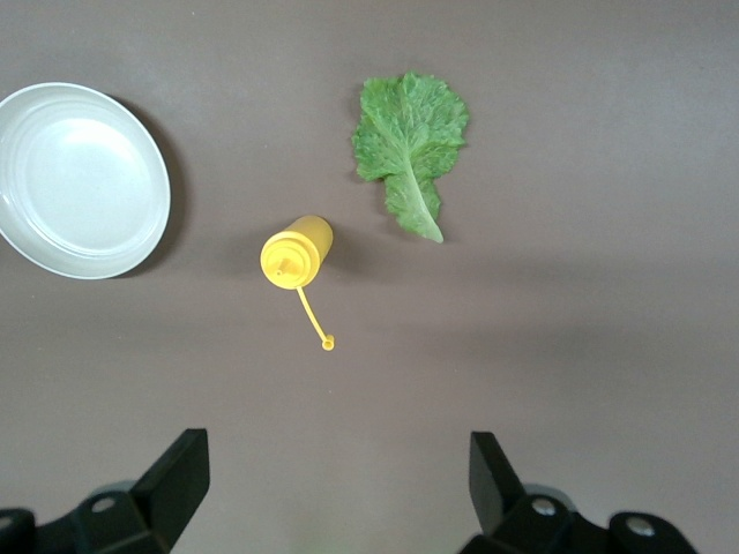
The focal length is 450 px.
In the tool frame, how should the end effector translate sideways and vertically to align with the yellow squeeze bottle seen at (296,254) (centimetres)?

left: 4.7 centimetres, up: 5.7 centimetres

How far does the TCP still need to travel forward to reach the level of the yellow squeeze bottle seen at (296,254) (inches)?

roughly 7.6 inches

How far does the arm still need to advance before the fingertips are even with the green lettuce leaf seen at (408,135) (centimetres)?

roughly 30.5 centimetres

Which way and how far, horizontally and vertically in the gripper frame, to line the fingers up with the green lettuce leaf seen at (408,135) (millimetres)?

right: 49 millimetres, up: 169 millimetres

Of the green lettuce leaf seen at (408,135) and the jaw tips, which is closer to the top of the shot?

the green lettuce leaf seen at (408,135)

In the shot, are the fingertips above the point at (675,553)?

yes

